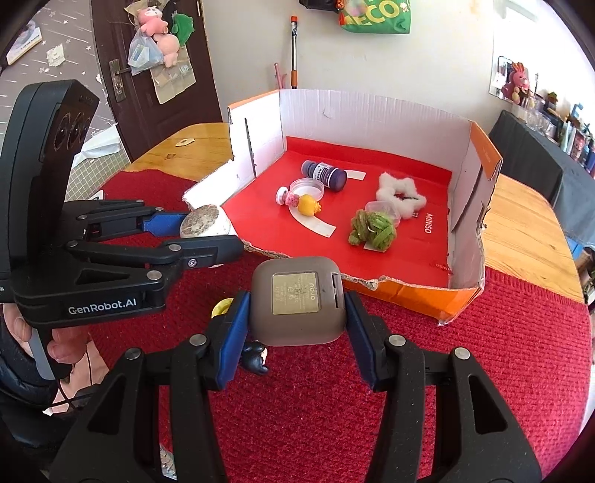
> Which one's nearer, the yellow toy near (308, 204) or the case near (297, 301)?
case
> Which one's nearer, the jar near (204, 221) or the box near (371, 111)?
jar
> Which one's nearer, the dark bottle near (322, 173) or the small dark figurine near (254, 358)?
small dark figurine
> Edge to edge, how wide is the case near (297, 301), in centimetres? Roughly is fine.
5
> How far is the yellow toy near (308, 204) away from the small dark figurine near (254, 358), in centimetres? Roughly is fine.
16
